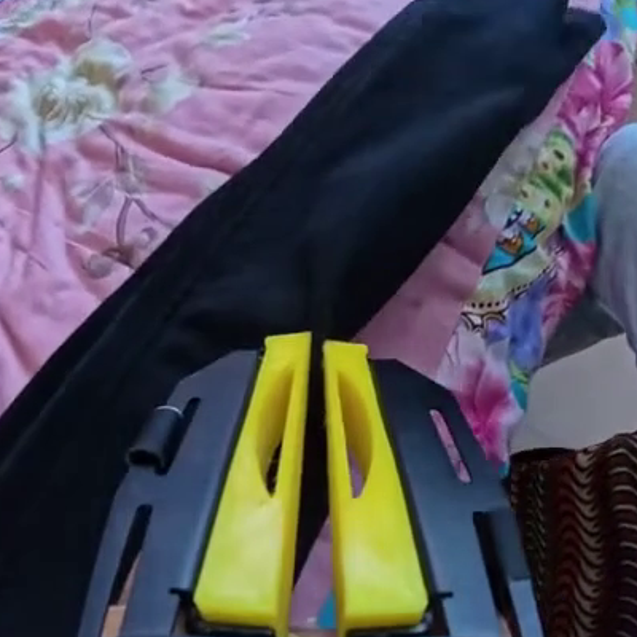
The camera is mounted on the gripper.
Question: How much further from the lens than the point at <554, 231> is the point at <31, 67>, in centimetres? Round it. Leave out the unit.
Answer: 8

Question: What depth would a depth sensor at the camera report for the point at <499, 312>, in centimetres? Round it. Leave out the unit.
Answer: 29

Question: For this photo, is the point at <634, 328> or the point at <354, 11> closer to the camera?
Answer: point at <634, 328>

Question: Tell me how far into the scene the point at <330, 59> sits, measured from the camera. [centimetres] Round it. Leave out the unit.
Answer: 36

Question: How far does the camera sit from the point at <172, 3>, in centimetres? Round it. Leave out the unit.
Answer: 44

